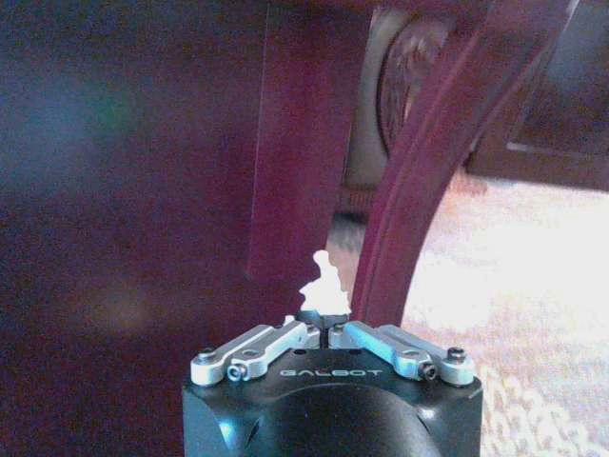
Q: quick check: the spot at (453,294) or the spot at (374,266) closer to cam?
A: the spot at (374,266)
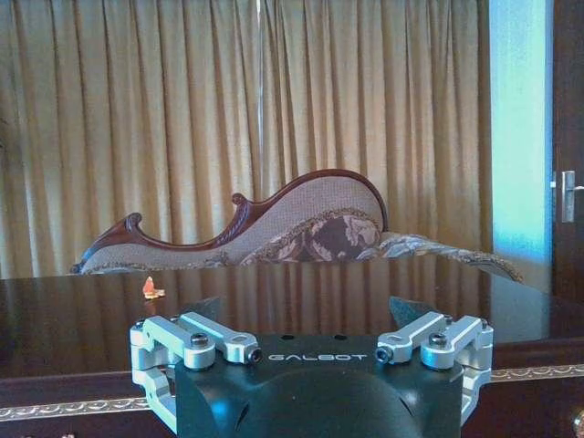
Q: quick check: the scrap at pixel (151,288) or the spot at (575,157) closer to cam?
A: the scrap at pixel (151,288)
